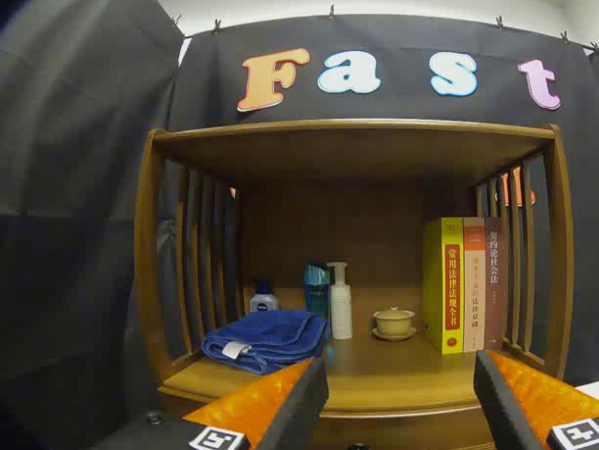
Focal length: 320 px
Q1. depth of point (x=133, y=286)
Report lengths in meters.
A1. 0.954 meters.

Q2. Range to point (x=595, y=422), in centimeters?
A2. 4.0 centimeters.

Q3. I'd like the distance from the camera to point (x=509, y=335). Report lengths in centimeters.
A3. 44.5 centimeters.

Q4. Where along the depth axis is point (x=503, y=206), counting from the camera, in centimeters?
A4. 50.2 centimeters.

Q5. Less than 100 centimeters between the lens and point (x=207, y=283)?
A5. Yes.

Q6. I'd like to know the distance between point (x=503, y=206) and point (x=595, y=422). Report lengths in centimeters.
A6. 56.1 centimeters.

